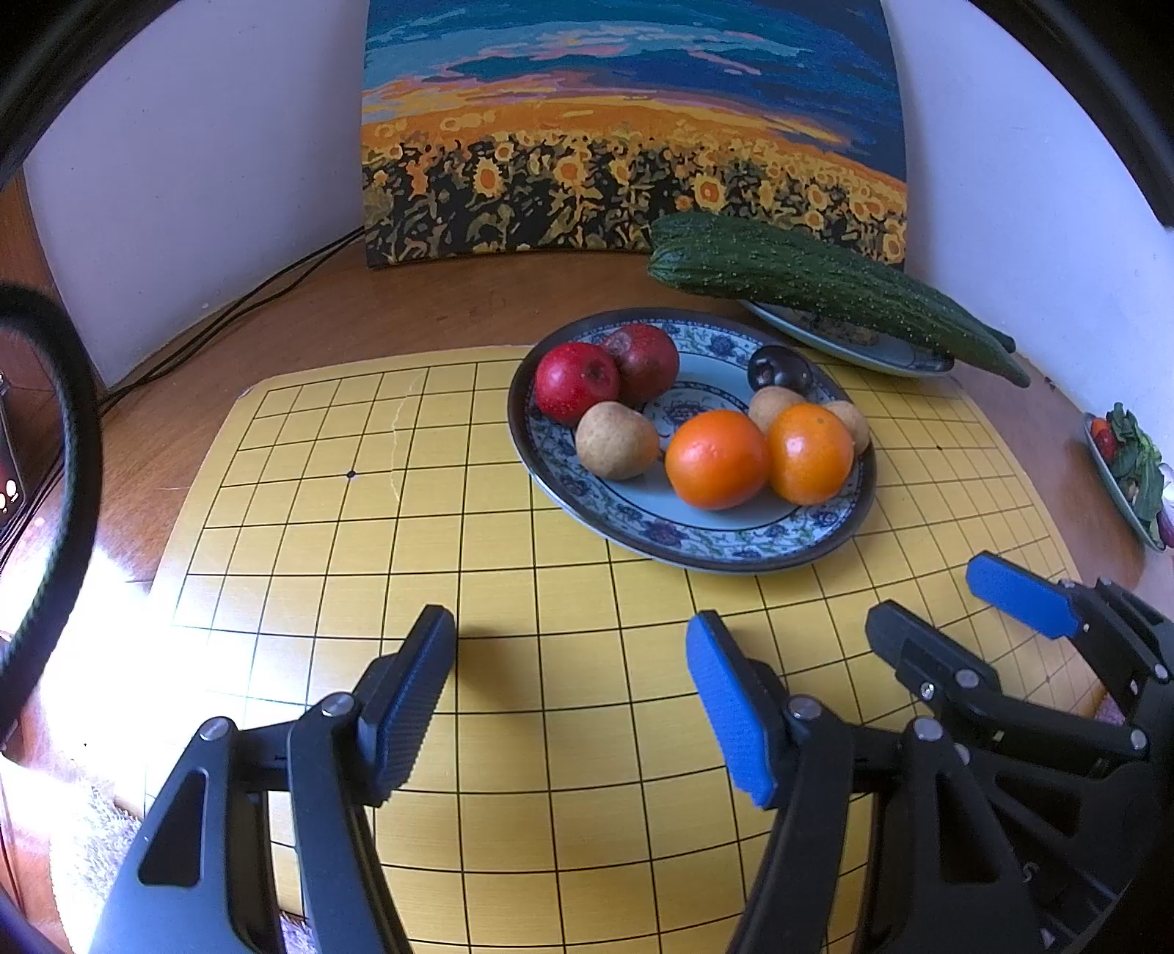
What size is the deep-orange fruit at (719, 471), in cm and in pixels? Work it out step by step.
Actual size ≈ 3.0 cm
Endpoints: (703, 412), (730, 507)
Size in the image = √((730 − 703)² + (507 − 412)²) = 99 px
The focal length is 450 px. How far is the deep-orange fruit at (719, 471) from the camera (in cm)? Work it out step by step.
Depth = focal length × actual size / size in the image = 450 × 3.0 / 99 = 13.6 cm
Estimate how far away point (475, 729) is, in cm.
10.6
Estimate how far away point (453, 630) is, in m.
0.116
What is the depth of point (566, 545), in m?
0.143
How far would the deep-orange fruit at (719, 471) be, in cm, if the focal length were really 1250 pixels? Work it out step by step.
Depth = focal length × actual size / size in the image = 1250 × 3.0 / 99 = 37.9 cm
